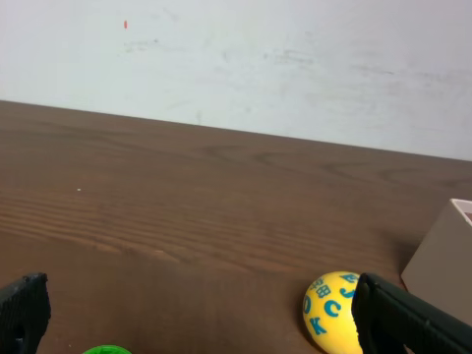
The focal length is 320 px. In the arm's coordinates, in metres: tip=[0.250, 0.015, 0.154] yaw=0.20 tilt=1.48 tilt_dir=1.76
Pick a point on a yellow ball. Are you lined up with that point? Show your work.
Yellow ball: pixel (326, 309)
Going straight down, the gripper lands: below the picture
Gap right in the picture ≈ 0.108 m
Gap up in the picture ≈ 0.083 m
Picture right, in the arm's axes = (cos(yaw), sin(yaw)) = (cos(0.20), sin(0.20)) = (0.980, 0.199)
Picture up, in the arm's axes = (-sin(yaw), cos(yaw)) = (-0.199, 0.980)
Move = gap right × picture right + gap up × picture up = 0.108 × (0.980, 0.199) + 0.083 × (-0.199, 0.980) = (0.089, 0.103) m
New position = tip + move = (0.250, 0.015) + (0.089, 0.103) = (0.339, 0.118) m
Distance to move = √(0.089² + 0.103²) = 0.136 m
Lined up (within 0.02 m)? 0.136 ≥ 0.02, so no
